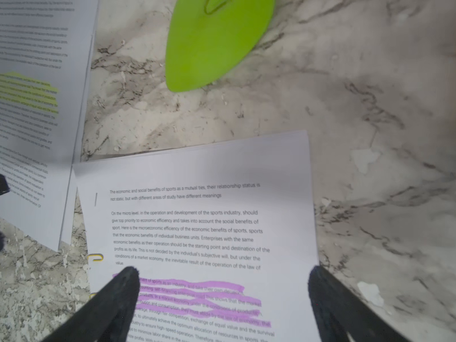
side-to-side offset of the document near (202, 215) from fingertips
left 13 millimetres
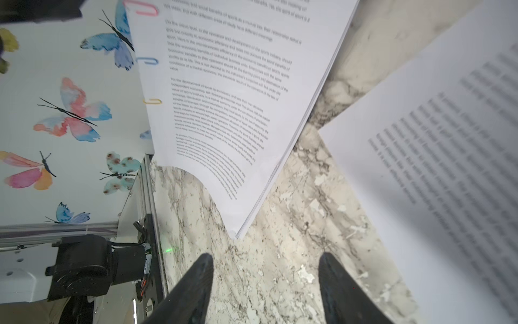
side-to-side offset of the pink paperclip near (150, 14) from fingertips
left 118 millimetres
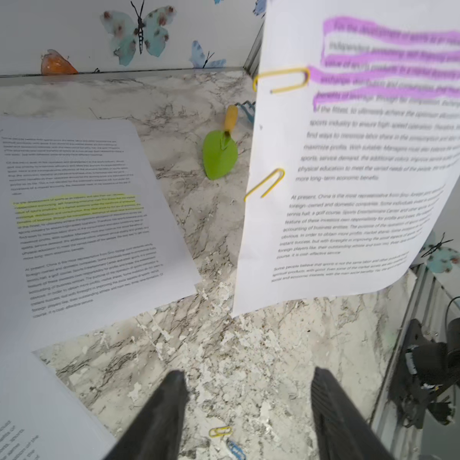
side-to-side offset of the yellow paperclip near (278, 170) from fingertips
right 21 millimetres
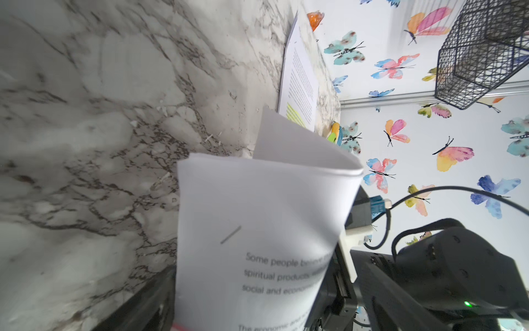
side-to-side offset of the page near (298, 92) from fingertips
right 61 millimetres
